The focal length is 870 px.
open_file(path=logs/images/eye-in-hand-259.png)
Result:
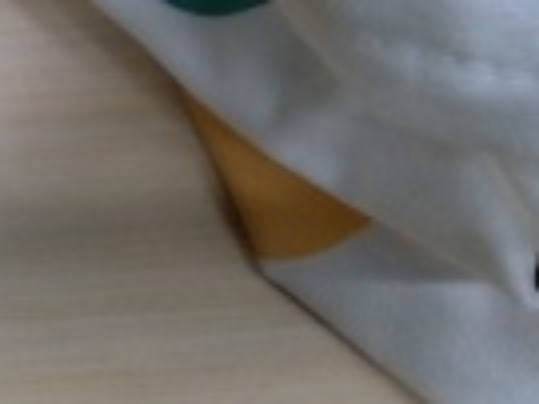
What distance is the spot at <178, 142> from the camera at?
187 mm
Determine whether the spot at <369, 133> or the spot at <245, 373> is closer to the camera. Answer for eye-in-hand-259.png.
the spot at <369, 133>
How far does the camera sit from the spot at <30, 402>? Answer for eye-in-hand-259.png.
167 mm
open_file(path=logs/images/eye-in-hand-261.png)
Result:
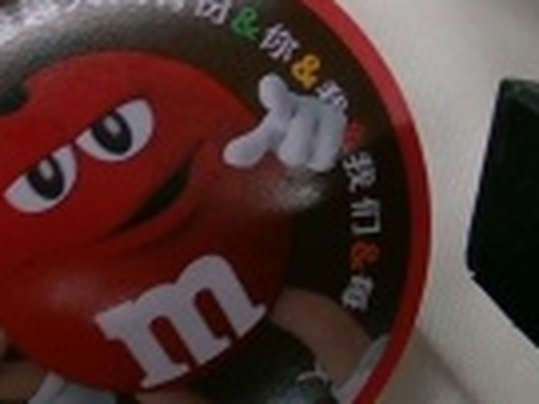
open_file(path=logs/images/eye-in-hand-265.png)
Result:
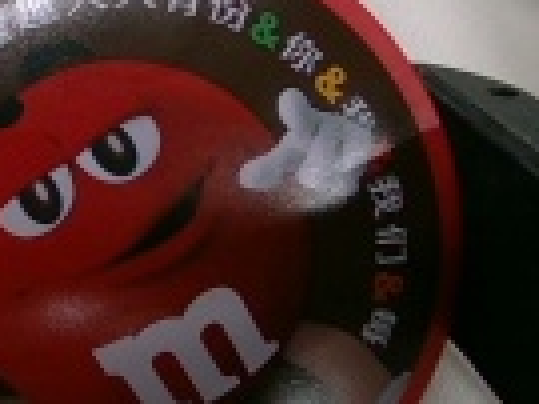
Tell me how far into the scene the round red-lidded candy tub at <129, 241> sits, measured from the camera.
73 mm
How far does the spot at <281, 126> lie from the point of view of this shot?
76 mm
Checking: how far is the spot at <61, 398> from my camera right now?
74 mm
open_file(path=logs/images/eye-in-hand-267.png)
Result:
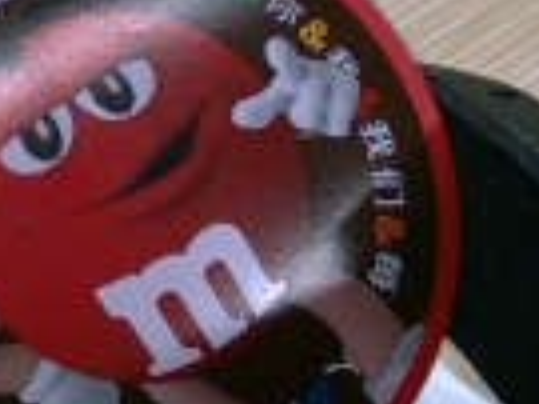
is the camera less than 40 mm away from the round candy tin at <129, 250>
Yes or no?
no
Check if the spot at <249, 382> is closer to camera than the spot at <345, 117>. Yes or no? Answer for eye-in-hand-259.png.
no
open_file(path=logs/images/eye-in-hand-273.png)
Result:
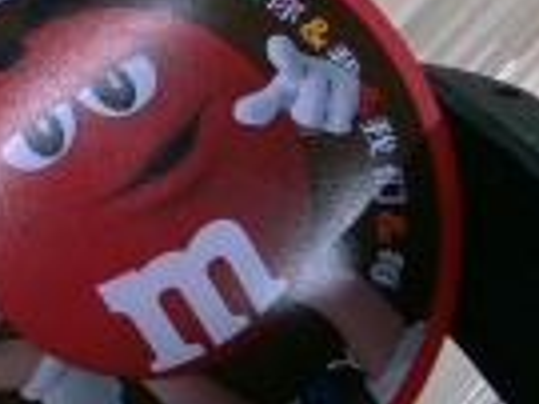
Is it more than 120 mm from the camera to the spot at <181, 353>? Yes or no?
no
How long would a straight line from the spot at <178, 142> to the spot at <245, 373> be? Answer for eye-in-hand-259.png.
49 mm
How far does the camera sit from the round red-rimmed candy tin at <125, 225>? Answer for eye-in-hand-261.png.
88 mm
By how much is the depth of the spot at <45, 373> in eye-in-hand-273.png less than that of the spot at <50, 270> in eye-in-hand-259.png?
95 mm
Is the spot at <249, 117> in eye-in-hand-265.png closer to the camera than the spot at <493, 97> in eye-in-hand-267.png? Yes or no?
yes
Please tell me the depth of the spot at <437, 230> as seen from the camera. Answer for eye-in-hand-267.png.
90 mm
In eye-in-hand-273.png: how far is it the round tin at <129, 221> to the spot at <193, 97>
13 mm
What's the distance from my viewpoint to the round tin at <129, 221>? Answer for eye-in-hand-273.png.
80 mm
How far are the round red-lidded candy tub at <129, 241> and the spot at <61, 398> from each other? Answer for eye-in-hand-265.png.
15 mm
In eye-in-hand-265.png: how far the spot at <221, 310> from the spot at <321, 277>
9 mm
